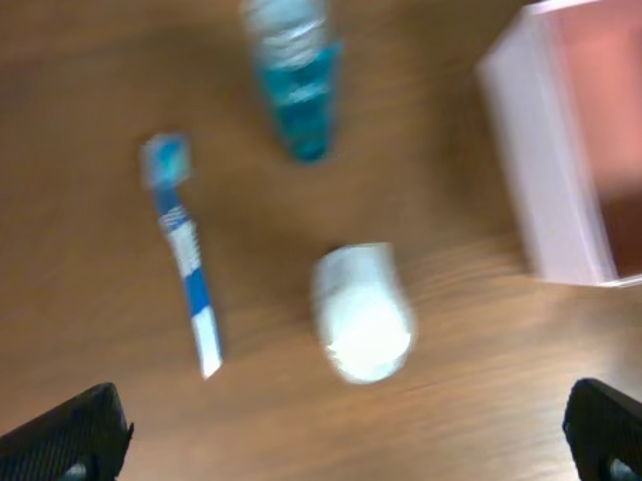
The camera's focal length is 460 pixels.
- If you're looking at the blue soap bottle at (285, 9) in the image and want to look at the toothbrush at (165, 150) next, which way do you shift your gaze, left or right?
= left
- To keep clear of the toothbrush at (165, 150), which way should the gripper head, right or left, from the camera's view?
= right
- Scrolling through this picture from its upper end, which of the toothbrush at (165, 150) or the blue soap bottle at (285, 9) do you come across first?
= the blue soap bottle
